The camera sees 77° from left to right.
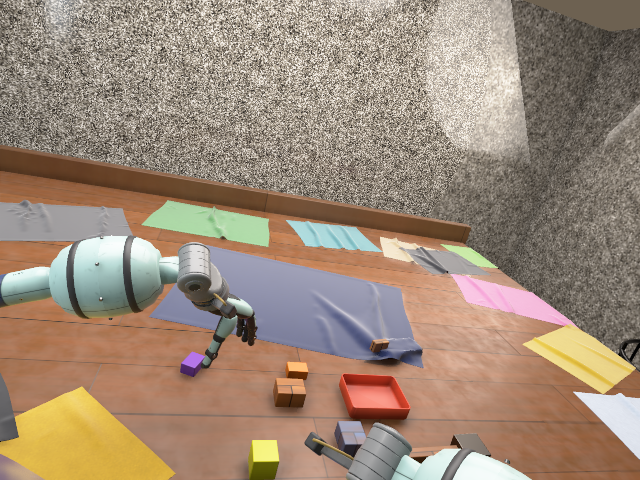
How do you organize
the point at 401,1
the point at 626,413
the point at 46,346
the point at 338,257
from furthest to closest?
1. the point at 401,1
2. the point at 338,257
3. the point at 626,413
4. the point at 46,346

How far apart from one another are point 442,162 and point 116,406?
2550 mm

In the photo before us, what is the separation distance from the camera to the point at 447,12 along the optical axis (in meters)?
2.453

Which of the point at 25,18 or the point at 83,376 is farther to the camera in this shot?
the point at 25,18

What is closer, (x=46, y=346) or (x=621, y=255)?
(x=46, y=346)

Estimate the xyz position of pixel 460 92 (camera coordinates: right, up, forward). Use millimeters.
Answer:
(927, 973, 2656)

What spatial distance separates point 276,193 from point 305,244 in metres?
0.439

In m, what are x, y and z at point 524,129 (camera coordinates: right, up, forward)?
(1.447, 0.782, 2.850)

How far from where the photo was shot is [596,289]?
8.340 ft

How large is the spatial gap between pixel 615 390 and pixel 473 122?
1.981m

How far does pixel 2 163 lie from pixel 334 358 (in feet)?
5.746

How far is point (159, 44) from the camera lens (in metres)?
2.215

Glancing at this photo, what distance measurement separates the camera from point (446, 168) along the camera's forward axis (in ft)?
9.325

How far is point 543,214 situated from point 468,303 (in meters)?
1.849

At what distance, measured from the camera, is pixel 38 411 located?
716mm

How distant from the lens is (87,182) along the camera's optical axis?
189.3 cm

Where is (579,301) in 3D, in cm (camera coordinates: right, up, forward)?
(170.3, -40.4, 264.4)

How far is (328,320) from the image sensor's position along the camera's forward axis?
4.050 ft

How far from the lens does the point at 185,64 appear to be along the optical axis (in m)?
2.276

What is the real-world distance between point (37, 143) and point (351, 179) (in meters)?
1.871

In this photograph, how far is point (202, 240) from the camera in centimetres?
158.8

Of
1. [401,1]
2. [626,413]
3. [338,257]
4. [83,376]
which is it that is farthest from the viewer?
[401,1]

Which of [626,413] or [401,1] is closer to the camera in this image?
[626,413]
